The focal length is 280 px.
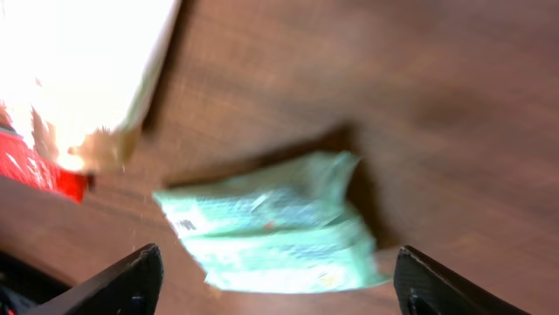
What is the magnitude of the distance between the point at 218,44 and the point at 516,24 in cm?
11.6

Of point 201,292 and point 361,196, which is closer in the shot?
point 361,196

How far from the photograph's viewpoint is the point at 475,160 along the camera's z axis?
0.394ft

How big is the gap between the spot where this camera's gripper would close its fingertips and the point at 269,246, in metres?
0.05

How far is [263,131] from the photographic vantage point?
14.8cm

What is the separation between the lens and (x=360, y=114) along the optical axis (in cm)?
12.7

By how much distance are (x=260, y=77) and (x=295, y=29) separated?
0.03m

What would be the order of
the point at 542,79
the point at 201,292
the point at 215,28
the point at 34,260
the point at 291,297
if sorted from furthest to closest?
1. the point at 34,260
2. the point at 201,292
3. the point at 291,297
4. the point at 215,28
5. the point at 542,79

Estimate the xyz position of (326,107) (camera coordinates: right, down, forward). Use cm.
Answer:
(2.3, -2.3, 13.1)

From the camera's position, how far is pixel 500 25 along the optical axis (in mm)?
98

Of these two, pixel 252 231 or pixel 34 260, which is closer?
pixel 252 231

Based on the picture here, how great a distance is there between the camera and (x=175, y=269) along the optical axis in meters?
0.23

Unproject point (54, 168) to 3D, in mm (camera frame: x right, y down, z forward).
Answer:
(-141, 8, 177)

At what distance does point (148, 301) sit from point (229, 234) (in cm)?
7.1

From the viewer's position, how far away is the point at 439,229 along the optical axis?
0.459ft

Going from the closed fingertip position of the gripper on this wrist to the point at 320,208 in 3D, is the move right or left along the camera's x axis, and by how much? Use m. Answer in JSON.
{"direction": "right", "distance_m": 0.020}

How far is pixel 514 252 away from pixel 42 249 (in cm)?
40.1

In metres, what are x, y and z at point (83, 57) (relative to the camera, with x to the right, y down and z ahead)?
(-0.078, -0.040, 0.114)

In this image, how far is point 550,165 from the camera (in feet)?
0.37

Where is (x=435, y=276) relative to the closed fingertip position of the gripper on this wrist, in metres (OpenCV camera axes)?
(0.041, -0.004, -0.023)

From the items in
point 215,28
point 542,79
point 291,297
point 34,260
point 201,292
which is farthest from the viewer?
point 34,260

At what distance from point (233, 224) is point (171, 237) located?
8.9 cm

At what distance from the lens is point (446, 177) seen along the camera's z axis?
0.13 meters

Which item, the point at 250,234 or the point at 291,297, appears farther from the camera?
the point at 291,297

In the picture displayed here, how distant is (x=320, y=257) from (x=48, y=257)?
31.8cm

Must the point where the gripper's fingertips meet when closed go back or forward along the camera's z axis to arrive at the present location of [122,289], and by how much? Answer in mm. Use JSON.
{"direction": "back", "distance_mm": 23}

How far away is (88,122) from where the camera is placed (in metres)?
0.13
